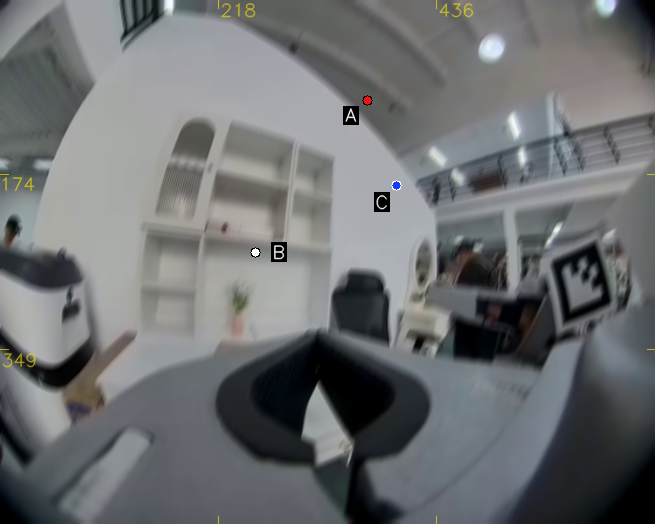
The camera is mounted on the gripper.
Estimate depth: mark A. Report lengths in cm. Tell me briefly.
Somewhere near 379cm.
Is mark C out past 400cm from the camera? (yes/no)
no
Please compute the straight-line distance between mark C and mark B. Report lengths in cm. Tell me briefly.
Approximately 173cm.
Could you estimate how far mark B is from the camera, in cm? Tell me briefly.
Estimated at 106cm.
